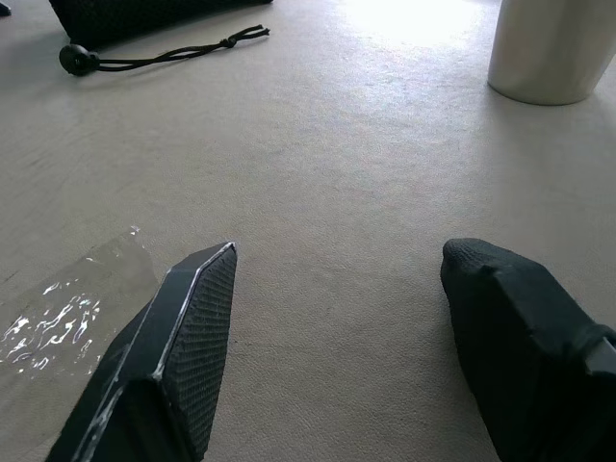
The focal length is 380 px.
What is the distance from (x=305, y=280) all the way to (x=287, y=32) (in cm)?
20.1

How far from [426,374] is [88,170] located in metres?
0.151

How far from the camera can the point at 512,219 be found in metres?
0.118

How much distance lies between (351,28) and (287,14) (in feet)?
0.186

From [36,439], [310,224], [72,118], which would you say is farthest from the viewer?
[72,118]

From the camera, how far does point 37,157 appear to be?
0.562 ft

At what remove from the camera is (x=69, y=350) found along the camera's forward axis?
99 millimetres

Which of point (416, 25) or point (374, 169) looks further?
point (416, 25)

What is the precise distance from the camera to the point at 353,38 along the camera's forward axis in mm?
230

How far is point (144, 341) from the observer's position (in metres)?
0.062

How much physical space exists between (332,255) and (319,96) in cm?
10.0

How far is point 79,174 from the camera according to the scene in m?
0.158

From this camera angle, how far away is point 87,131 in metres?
0.184

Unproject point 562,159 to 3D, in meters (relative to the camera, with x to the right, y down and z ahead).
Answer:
(0.094, -0.026, 0.136)

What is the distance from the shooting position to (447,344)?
0.303ft

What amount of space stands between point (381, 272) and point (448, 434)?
0.044 meters

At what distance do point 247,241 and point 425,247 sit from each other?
5.5 cm

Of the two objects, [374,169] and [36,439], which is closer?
[36,439]

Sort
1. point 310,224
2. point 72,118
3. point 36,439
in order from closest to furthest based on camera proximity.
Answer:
point 36,439, point 310,224, point 72,118

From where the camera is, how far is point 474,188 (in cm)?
12.9

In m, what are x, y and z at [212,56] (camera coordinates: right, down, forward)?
(-0.055, -0.107, 0.232)

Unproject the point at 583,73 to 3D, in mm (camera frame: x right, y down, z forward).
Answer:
(114, -64, 152)
